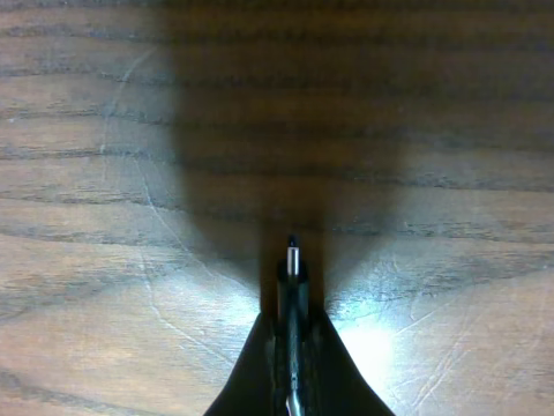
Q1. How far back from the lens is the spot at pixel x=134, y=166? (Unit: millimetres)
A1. 77 millimetres.

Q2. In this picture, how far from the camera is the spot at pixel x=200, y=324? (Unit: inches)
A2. 3.9 inches.

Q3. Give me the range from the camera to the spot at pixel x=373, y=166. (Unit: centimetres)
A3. 7.3 centimetres.

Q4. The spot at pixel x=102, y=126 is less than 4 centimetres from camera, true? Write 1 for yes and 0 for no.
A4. 0

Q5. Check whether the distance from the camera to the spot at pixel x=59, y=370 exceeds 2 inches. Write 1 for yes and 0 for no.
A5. 1

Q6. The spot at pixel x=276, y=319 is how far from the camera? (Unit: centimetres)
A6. 9.5 centimetres.

